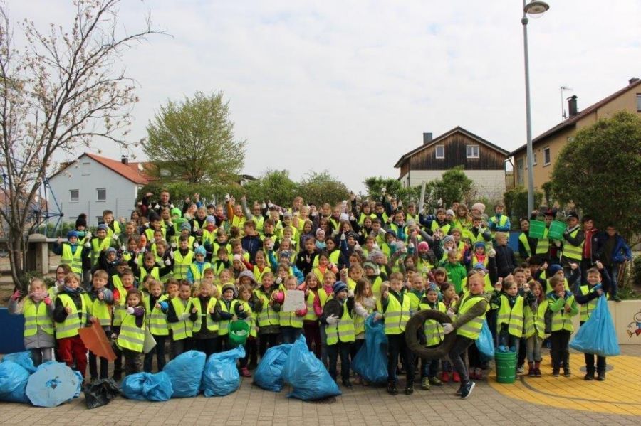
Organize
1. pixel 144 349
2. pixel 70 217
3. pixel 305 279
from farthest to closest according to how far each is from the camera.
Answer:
pixel 70 217
pixel 305 279
pixel 144 349

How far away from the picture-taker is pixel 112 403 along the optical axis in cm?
662

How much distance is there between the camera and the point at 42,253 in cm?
1518

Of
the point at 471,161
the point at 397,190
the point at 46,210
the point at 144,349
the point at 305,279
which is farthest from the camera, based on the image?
the point at 471,161

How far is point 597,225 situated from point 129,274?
32.1 feet

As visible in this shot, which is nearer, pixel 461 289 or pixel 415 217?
pixel 461 289

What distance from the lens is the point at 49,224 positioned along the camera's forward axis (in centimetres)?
2014

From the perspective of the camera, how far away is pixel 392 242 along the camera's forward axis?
10.4m

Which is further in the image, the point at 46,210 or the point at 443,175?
the point at 443,175

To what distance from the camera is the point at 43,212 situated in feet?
49.3

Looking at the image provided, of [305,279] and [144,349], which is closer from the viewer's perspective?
[144,349]

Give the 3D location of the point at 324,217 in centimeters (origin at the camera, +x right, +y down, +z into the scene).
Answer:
(8, 11, 1173)

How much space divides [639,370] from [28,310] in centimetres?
883

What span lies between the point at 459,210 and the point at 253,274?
4639 mm

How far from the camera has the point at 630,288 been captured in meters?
12.5

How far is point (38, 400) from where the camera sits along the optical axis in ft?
21.4

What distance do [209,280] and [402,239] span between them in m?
4.70

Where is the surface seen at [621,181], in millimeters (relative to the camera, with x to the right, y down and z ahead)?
(6480, -675, 11695)

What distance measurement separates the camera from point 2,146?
12234 millimetres

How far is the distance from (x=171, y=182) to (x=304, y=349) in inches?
1442

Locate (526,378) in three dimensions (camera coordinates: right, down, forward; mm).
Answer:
(2965, 2386, 7809)

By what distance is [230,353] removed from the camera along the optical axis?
24.2 ft

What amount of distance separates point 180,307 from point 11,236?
23.1 feet
